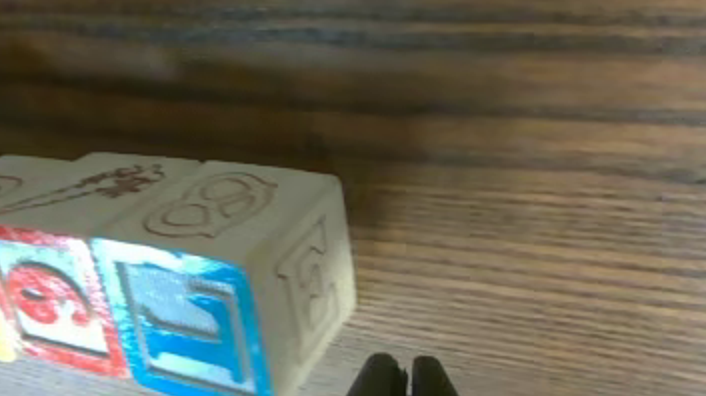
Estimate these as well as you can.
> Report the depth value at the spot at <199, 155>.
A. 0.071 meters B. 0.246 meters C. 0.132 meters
C
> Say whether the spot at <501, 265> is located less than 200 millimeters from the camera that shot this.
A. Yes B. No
A
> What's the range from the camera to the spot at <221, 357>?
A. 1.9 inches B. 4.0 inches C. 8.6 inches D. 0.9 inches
B
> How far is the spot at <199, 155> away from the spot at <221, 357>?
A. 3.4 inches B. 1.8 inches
B
